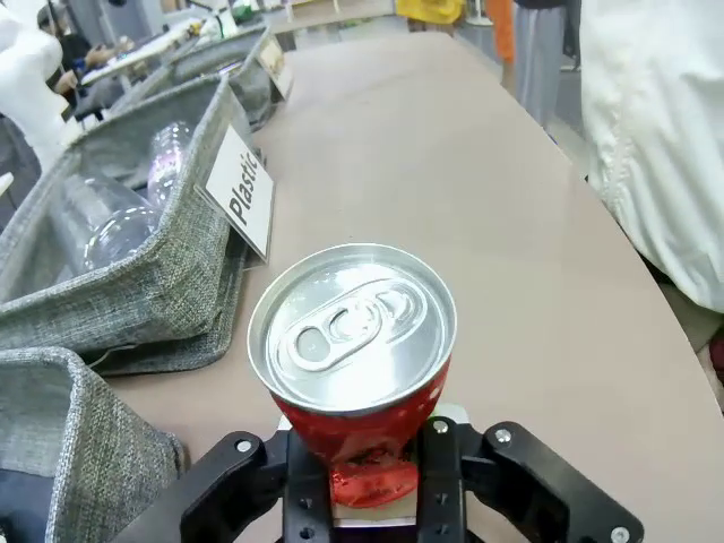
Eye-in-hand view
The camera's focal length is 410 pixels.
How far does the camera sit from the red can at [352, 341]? 11.0cm.
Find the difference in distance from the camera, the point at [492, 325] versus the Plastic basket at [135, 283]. 4.5cm.
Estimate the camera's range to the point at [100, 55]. 178.5cm.
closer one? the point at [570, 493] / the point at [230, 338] The point at [570, 493].
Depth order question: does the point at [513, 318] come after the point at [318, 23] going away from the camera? No.
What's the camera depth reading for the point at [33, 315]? 20.1cm.
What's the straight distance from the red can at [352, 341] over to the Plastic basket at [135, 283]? 14.9cm.
